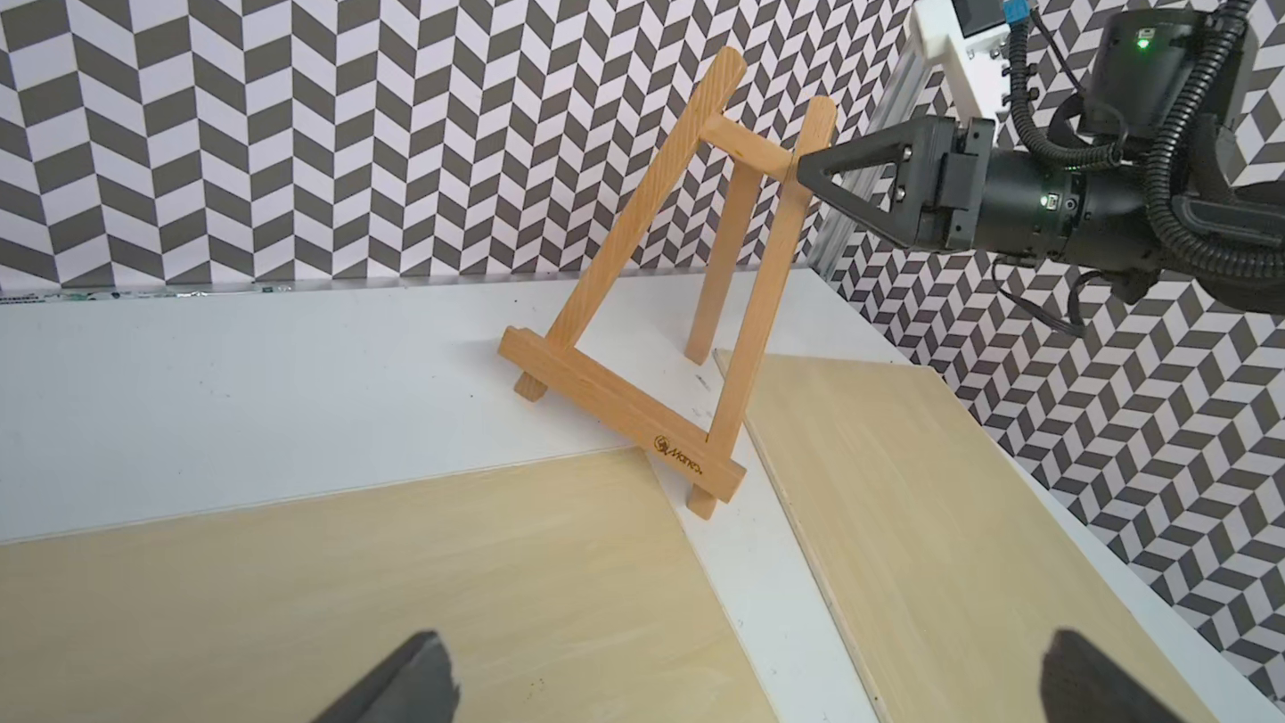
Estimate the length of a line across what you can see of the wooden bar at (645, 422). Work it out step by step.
Physical size ≈ 19.5 cm
Edge pixels: (508, 329), (738, 485)
Size in the image = sqrt((738 - 508)^2 + (485 - 329)^2) = 278 px
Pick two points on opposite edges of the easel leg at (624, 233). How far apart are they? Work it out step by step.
Physical size ≈ 23.4 cm
Edge pixels: (556, 344), (739, 51)
Size in the image = sqrt((739 - 556)^2 + (344 - 51)^2) = 345 px
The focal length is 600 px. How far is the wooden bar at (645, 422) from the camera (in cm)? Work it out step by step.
Depth = focal length * physical size / size in the image = 600 * 19.5 / 278 = 42.1 cm
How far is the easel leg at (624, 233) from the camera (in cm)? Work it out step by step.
Depth = focal length * physical size / size in the image = 600 * 23.4 / 345 = 40.7 cm
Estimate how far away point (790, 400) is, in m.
0.566
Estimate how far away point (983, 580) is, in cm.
45.7
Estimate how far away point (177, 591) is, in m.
0.281
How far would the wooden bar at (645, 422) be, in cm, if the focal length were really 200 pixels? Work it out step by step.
Depth = focal length * physical size / size in the image = 200 * 19.5 / 278 = 14.0 cm
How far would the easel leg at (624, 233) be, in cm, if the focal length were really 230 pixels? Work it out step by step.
Depth = focal length * physical size / size in the image = 230 * 23.4 / 345 = 15.6 cm
